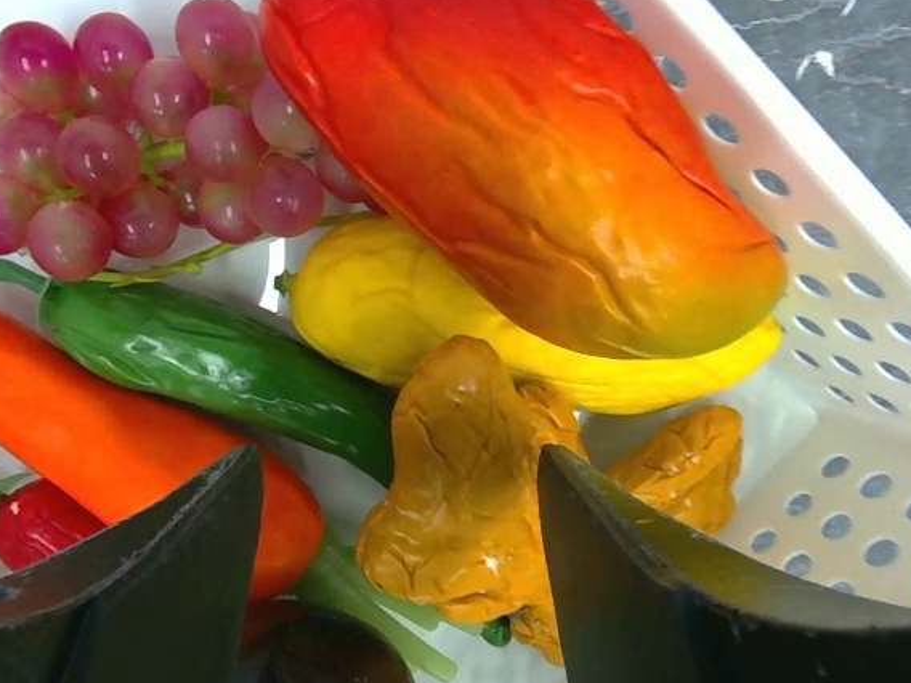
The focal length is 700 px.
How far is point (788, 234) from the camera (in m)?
0.145
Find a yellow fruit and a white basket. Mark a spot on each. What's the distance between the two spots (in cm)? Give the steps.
Yellow fruit: at (408, 302), depth ~ 15.9 cm
White basket: at (841, 311), depth ~ 15.5 cm
Offset across the image ~ 9.8 cm
Depth offset = 15.9 - 15.5 = 0.4 cm
Distance = sqrt(offset across the image**2 + depth offset**2) = sqrt(9.8**2 + 0.4**2) = 9.8 cm
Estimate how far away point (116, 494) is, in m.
0.172
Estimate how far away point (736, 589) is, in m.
0.075
